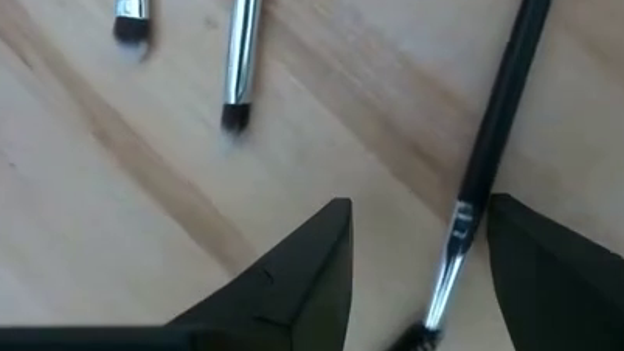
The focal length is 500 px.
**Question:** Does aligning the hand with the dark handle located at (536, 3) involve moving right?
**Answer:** yes

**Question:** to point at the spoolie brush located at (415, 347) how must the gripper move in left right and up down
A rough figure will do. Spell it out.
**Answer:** one millimetre right, twenty-six millimetres down

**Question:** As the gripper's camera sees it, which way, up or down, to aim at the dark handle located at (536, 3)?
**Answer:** up

